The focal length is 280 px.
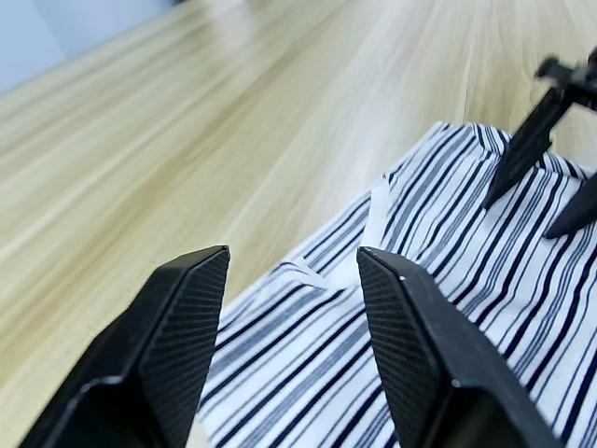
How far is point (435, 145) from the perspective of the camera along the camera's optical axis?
28.4 centimetres

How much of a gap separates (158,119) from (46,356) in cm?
32.5

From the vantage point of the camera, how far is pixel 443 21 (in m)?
0.52

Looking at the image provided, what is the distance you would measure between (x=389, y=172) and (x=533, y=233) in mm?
121

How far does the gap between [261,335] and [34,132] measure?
0.51m

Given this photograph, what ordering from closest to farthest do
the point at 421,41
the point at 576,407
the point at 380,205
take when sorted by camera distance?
the point at 576,407
the point at 380,205
the point at 421,41

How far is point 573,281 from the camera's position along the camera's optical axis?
0.582 ft

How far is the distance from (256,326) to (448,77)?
15.71 inches

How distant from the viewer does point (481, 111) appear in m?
0.32

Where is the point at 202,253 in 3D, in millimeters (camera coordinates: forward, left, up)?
(90, 31, -5)

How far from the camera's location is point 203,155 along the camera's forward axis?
0.33 metres

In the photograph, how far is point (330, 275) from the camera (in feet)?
0.67

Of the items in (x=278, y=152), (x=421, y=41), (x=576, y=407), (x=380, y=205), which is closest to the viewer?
(x=576, y=407)

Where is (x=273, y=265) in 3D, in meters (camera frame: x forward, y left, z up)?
(0.218, 0.021, -0.020)

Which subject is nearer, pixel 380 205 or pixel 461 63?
pixel 380 205

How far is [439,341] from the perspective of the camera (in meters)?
0.05

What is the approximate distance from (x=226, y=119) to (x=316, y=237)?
9.66 inches

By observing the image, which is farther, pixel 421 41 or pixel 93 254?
pixel 421 41

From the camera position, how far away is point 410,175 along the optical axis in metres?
0.26

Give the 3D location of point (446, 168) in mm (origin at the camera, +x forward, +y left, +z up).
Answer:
(259, -134, 65)

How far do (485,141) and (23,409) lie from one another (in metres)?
0.42

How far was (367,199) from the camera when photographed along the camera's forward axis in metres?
0.25

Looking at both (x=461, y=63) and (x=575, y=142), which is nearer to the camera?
(x=575, y=142)
